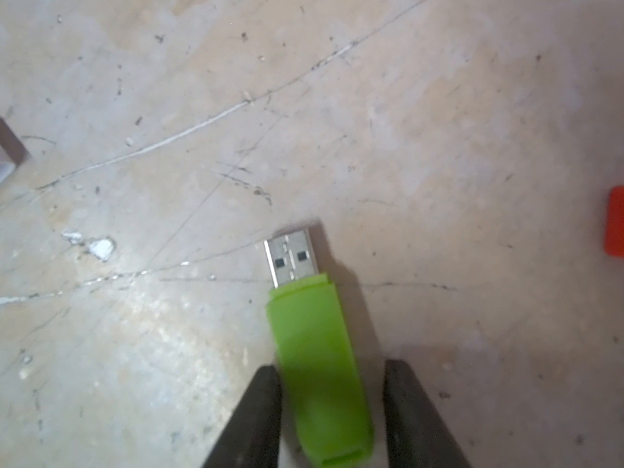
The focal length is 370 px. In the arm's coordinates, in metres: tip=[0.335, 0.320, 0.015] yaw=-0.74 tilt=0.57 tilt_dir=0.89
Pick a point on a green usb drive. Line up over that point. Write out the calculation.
Green usb drive: at (304, 312)
Spot straight below the gripper: (330, 395)
Gap right in the picture ~ -0.007 m
Gap up in the picture ~ 0.021 m
Picture right, in the arm's axes = (cos(yaw), sin(yaw)) = (cos(-0.74), sin(-0.74)) = (0.738, -0.674)
Picture up, in the arm's axes = (-sin(yaw), cos(yaw)) = (0.674, 0.738)
Move = gap right * picture right + gap up * picture up = -0.007 * (0.738, -0.674) + 0.021 * (0.674, 0.738) = (0.009, 0.020) m
Target = tip + move = (0.335, 0.320) + (0.009, 0.020) = (0.344, 0.340) m
Length of the move = sqrt(0.009**2 + 0.020**2) = 0.022 m
Lined up before the move (within 0.02 m)? 0.022 >= 0.02, so no
